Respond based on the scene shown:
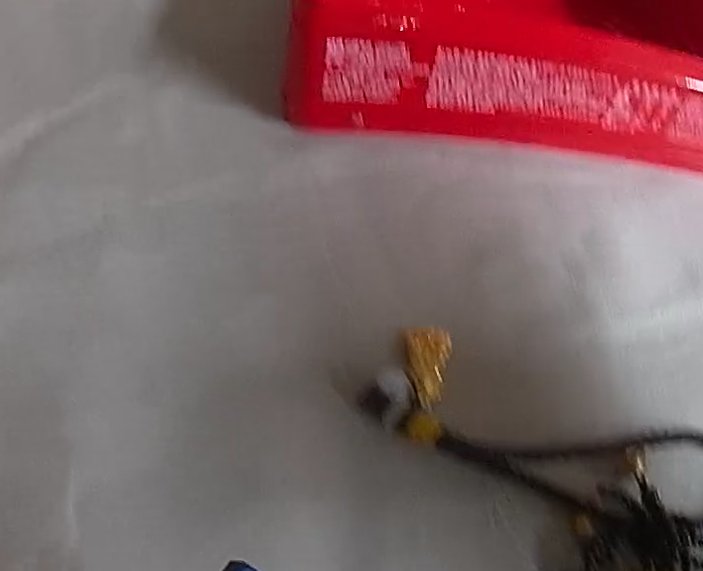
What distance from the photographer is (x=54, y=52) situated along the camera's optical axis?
0.305 meters

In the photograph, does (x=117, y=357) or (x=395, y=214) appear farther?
(x=395, y=214)

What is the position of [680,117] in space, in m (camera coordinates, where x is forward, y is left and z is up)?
(0.252, -0.148, 0.086)

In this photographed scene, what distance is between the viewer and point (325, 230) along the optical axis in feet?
0.764

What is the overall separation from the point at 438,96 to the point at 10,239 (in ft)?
0.613

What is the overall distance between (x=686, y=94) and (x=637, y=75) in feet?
0.093

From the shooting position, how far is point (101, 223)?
0.231 meters

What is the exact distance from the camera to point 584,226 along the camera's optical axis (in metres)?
0.246

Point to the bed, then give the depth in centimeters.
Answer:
[1,349], 19.7 centimeters

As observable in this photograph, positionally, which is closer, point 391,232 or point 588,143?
point 391,232

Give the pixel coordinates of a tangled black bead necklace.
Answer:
(622,537)

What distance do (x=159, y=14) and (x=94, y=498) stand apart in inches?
10.74

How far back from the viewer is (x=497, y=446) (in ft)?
0.608

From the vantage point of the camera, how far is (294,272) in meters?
0.221

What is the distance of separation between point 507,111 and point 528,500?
0.168 metres

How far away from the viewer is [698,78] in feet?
0.765

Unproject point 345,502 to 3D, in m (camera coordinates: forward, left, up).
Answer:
(0.173, 0.003, -0.063)

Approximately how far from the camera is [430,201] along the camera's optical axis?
0.246 m

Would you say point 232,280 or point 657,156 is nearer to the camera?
point 232,280
